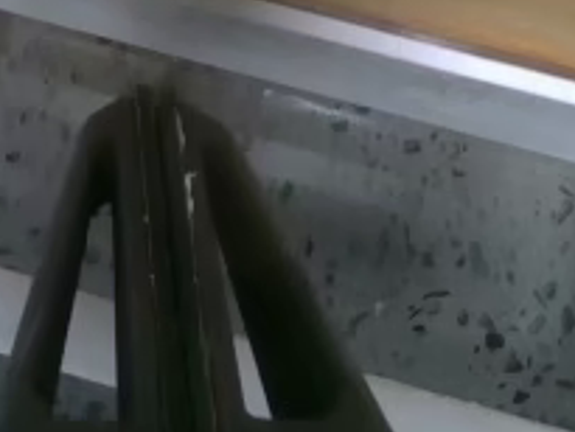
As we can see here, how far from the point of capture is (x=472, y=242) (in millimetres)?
175

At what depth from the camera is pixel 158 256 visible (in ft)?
0.300

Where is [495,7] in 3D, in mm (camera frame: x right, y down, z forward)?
(24, -25, 114)

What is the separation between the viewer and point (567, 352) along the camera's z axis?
0.176 metres

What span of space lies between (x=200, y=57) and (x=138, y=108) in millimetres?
37

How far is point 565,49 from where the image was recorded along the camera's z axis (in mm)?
124

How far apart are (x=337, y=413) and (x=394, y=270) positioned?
92 mm

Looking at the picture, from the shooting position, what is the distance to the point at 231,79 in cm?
17.1

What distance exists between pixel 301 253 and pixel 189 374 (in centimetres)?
8.9

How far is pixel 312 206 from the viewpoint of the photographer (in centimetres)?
17.1

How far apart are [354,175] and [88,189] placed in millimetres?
77

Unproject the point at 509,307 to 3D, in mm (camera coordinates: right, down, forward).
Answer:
(38, 16, 175)

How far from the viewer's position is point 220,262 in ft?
0.309

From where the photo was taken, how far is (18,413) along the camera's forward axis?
7.7 cm

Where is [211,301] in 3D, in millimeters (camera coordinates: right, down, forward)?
(-8, 8, 89)

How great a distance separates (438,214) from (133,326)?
99mm

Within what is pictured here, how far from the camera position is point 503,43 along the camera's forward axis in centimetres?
12.6
